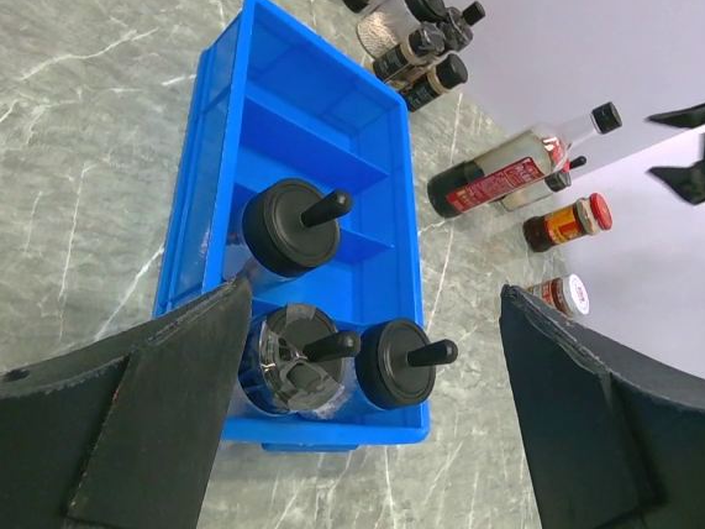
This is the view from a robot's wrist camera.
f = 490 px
<question>You're trying to reach the blue tray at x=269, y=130. Move left or right?
A. left B. right</question>
<answer>A</answer>
<question>Left/right offset of the black cap at x=396, y=362 with respect to the end effector, in cm?</question>
<answer>0.8 cm right</answer>
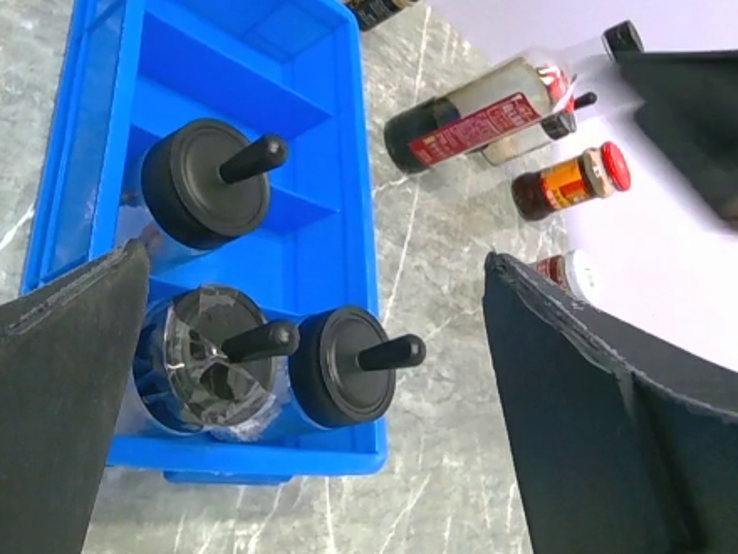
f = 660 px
<question>Left/right offset of the black cap at x=344, y=365 with respect to the end effector, in cm?</question>
<answer>0.8 cm right</answer>
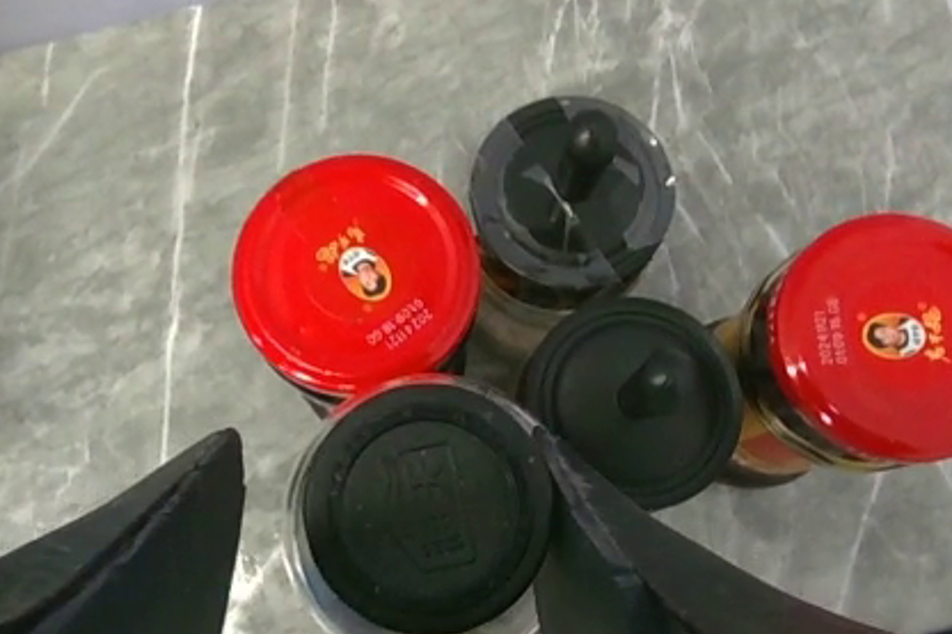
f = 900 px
<question>Left/right offset of the black-capped jar at x=573, y=177 with respect to the end effector?
A. 4.9 cm left B. 4.9 cm right</question>
<answer>B</answer>
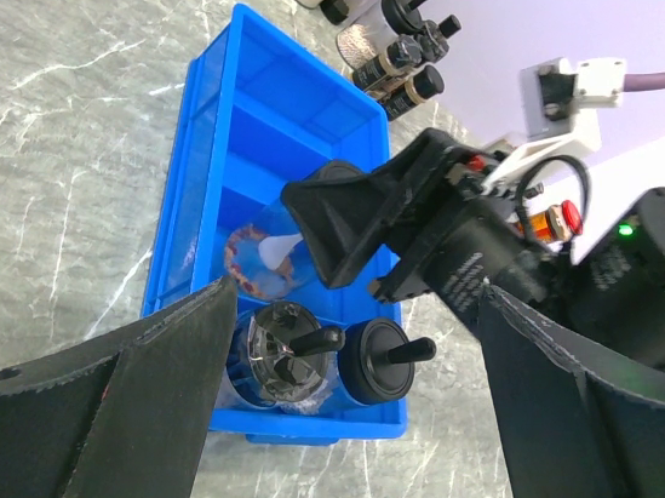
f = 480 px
<question>Left/right offset of the blue tray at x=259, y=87 with respect to the end effector?
A. 11.7 cm right B. 11.7 cm left</question>
<answer>B</answer>
